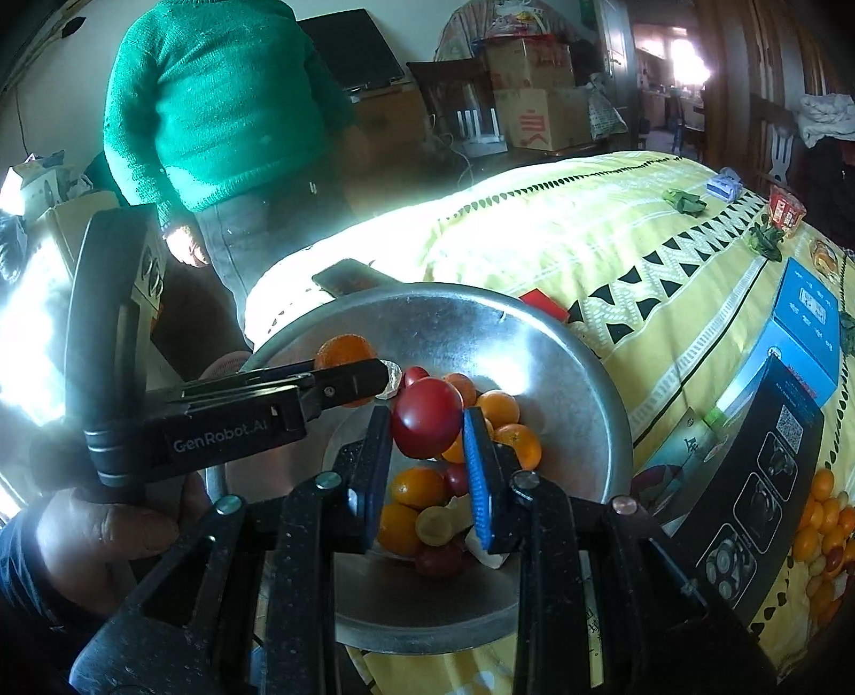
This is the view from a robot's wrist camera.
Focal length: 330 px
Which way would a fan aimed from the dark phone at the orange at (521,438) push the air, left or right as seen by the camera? right
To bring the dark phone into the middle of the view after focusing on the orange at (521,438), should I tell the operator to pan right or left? left
